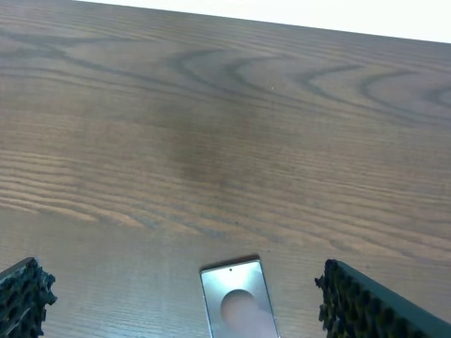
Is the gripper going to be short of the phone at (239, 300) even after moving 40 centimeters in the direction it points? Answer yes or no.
No.
